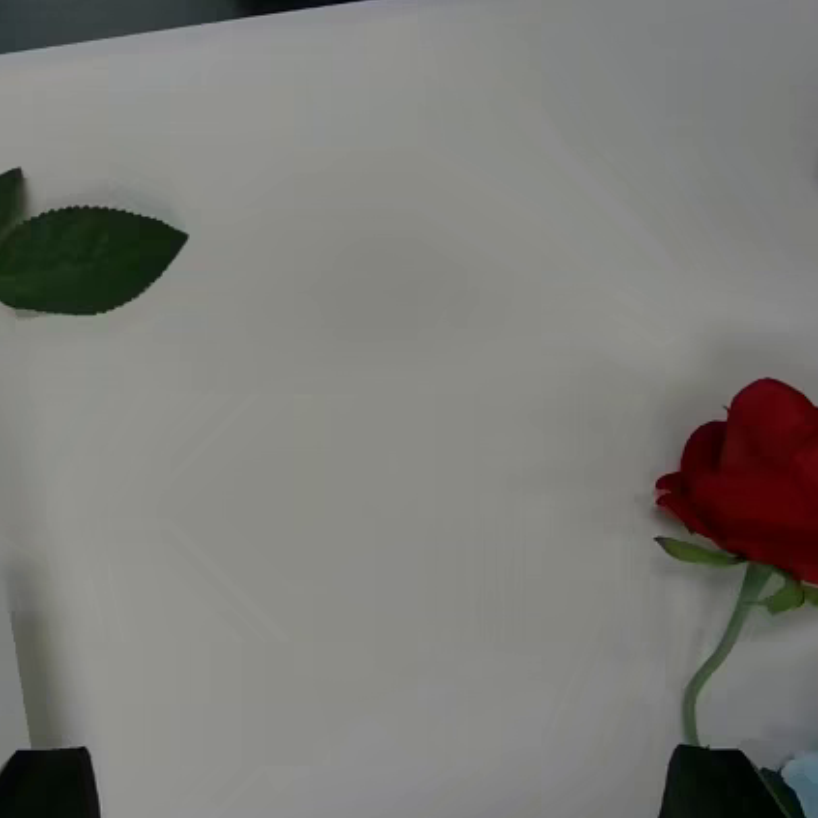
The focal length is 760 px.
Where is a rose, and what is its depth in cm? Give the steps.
Pixel: (774, 482)
Edge pixels: (744, 557), (808, 401)
Size in pixels = sqrt((808 - 744)**2 + (557 - 401)**2) = 169 px
Real size ~ 6.1 cm
Depth = focal length * real size / size in pixels = 760 * 6.1 / 169 = 27.4 cm
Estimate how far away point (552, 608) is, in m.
0.304
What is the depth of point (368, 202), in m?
0.326
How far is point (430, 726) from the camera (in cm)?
29.0
